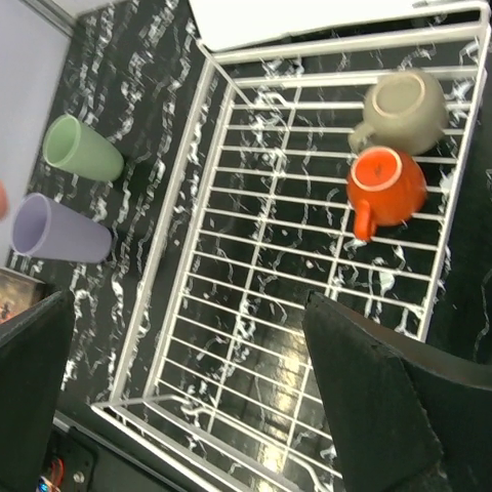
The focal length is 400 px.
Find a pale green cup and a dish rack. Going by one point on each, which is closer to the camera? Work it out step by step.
Pale green cup: pixel (76, 149), depth ≈ 56.1 cm
Dish rack: pixel (229, 407), depth ≈ 46.1 cm
Depths: 46.1 < 56.1
Closer: dish rack
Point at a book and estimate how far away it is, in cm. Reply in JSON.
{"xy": [12, 292], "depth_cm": 71.5}
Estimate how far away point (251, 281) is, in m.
0.48
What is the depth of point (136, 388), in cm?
54.2
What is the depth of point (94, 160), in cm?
59.6
